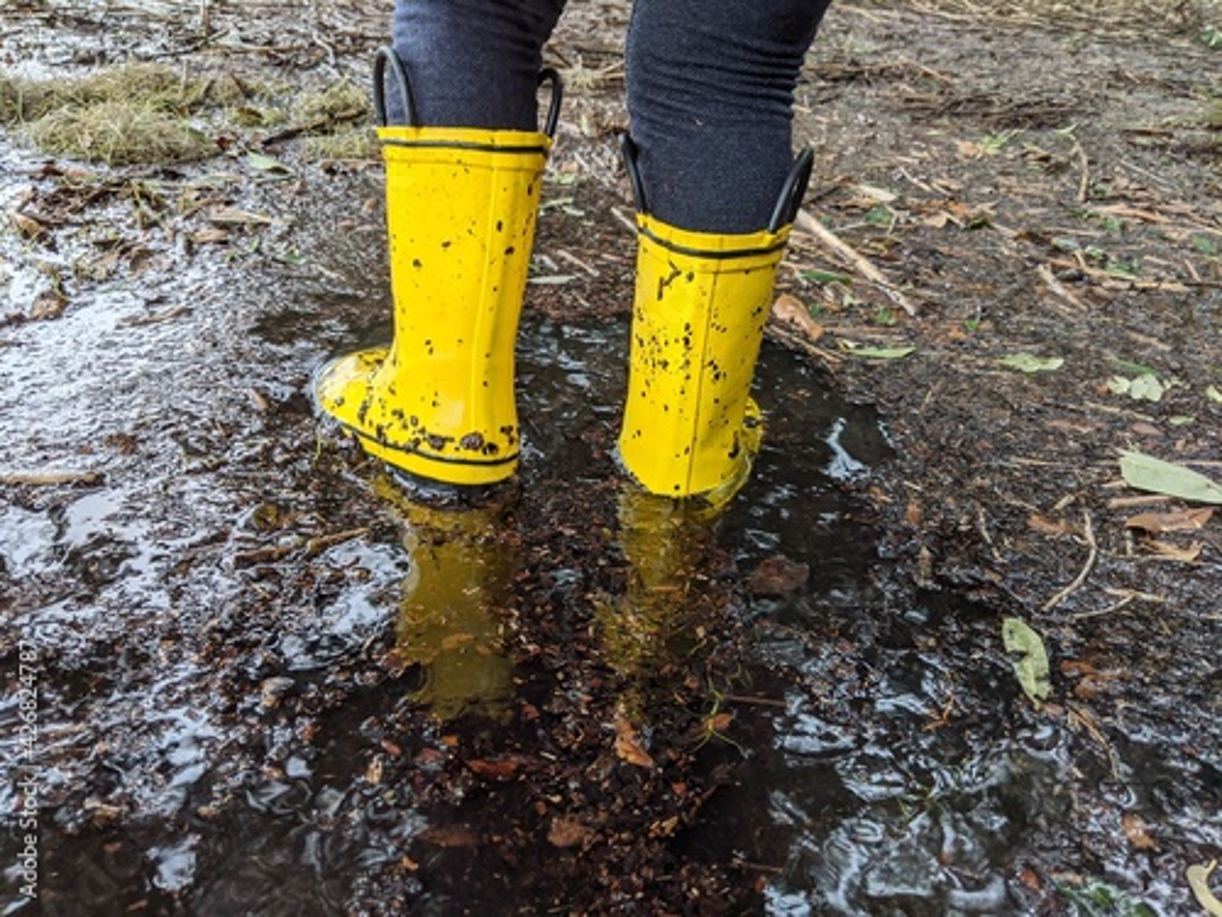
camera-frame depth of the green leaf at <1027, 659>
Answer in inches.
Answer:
approx. 32.0 in
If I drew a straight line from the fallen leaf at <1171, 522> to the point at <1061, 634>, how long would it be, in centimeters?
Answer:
approx. 14.3 cm
